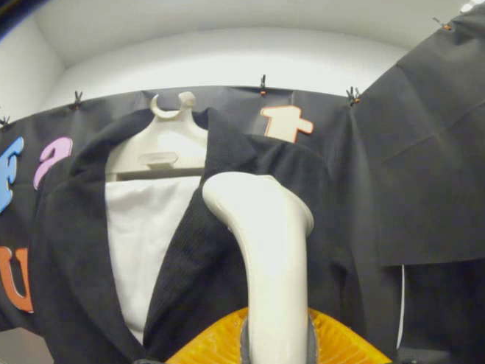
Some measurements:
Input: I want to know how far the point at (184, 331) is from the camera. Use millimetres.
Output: It's about 155 millimetres away.
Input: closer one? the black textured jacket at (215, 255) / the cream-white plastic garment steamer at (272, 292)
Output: The cream-white plastic garment steamer sits closer.
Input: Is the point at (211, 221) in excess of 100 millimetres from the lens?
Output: Yes
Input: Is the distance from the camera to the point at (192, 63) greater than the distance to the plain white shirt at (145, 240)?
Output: Yes
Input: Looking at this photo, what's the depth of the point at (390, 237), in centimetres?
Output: The camera is 59.1 centimetres from the point at (390, 237).
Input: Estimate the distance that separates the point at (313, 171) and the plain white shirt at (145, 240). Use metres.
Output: Straight line: 0.190 metres.
